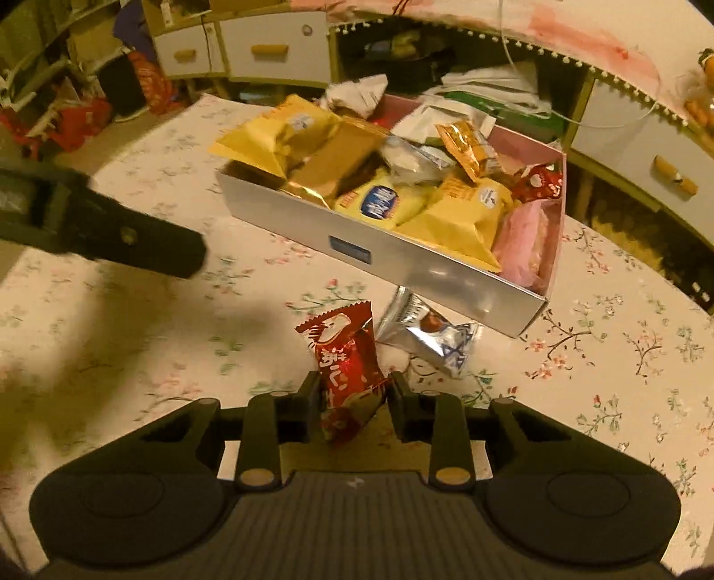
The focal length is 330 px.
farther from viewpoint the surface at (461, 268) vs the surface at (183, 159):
surface at (183, 159)
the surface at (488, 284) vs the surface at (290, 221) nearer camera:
surface at (488, 284)
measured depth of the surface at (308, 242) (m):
0.24
